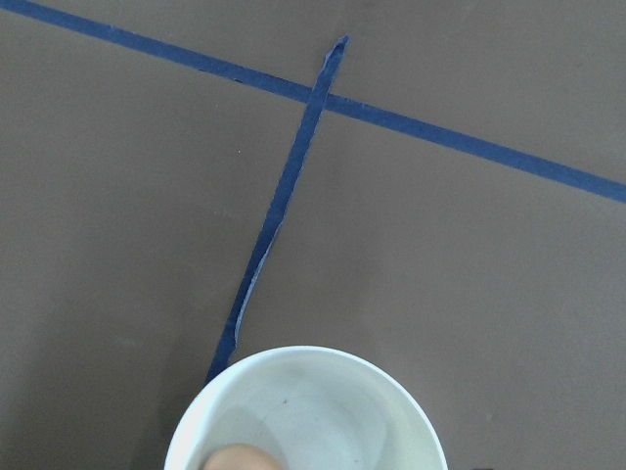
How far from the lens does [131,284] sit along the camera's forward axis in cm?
25.5

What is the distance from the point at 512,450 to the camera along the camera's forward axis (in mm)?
233

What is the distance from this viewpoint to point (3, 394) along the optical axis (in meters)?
0.250

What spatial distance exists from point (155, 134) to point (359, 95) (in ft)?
0.398

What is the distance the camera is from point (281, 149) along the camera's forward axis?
0.858 ft

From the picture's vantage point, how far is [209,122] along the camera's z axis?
26.6cm

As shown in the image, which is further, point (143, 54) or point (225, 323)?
point (143, 54)

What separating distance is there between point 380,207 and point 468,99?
80 mm

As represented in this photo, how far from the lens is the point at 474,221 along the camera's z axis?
25.1cm

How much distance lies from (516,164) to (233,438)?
0.210 m

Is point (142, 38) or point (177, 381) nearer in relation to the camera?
point (177, 381)

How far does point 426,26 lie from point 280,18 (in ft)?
0.286

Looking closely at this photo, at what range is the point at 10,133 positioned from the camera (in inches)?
10.67

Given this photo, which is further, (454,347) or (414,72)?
(414,72)

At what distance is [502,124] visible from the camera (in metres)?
0.257

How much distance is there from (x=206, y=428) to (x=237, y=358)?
4.0 cm

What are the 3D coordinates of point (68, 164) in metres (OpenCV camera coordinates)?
(-0.143, -0.043, 0.266)

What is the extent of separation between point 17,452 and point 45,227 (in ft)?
0.407

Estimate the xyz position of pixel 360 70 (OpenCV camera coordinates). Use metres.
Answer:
(0.027, -0.097, 0.266)

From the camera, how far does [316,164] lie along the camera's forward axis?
0.259 meters

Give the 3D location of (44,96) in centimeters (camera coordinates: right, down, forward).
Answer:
(-16.2, -8.5, 27.3)
